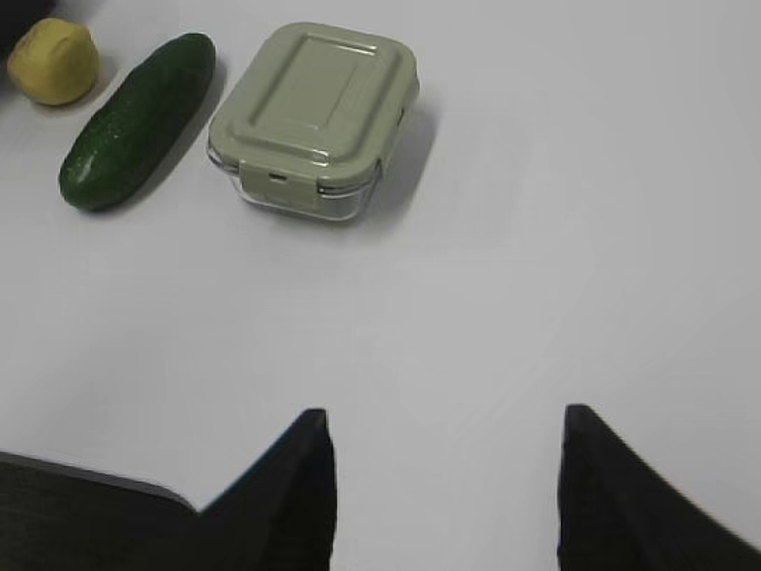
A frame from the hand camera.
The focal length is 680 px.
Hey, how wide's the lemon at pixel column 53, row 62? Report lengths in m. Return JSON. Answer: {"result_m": 0.060}
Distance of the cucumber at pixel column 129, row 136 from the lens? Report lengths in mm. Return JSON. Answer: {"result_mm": 420}
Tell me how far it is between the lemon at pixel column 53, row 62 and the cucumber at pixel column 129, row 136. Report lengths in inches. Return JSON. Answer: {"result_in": 3.6}
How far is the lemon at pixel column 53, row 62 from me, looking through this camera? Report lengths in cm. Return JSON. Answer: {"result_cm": 45.1}
